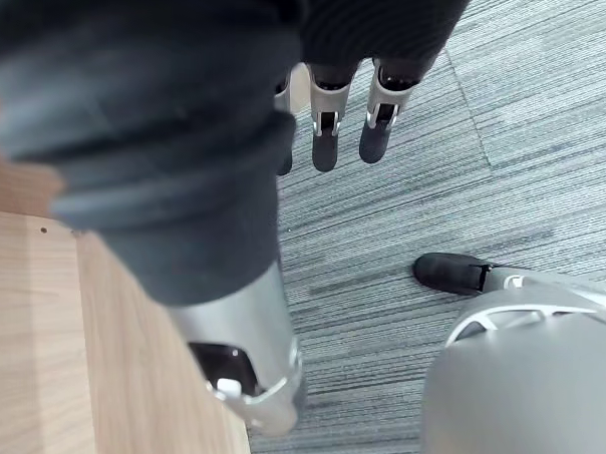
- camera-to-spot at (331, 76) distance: 12 centimeters
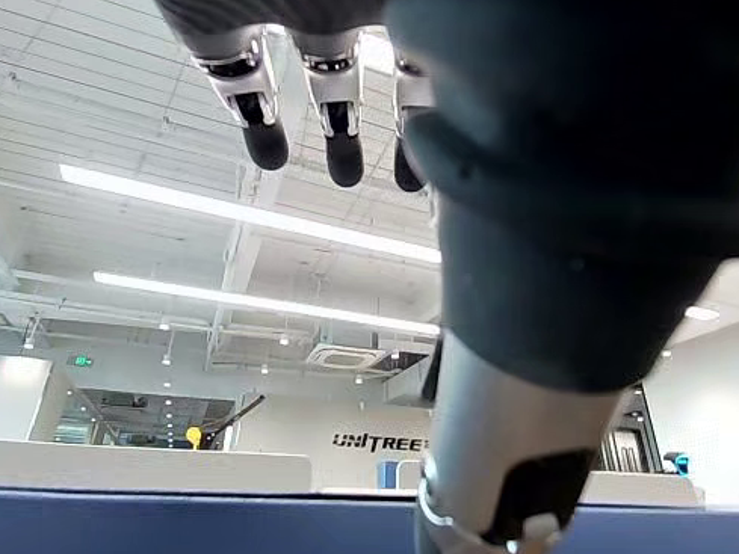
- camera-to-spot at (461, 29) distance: 5 centimeters
